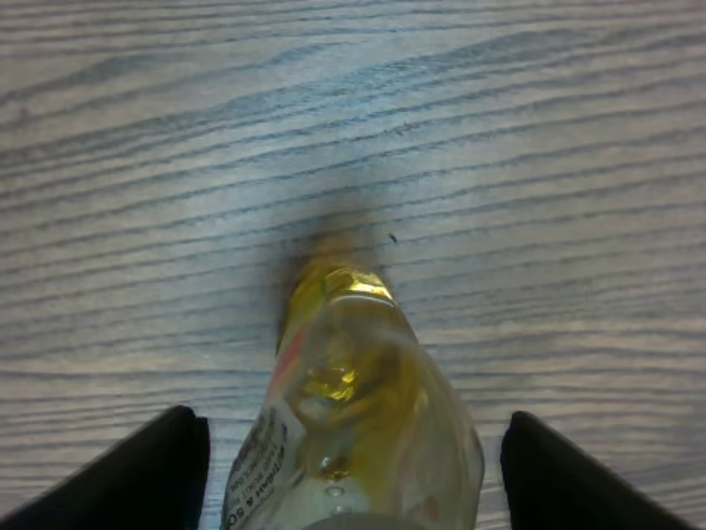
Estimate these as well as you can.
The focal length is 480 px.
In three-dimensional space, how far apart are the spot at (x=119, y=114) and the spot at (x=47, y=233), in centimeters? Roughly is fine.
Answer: 6
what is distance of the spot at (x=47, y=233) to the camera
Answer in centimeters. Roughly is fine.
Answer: 19
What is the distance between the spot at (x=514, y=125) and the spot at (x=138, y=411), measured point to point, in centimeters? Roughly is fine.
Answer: 20
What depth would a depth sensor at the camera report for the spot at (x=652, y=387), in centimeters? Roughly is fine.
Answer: 21
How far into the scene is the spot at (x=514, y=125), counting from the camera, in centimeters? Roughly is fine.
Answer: 20
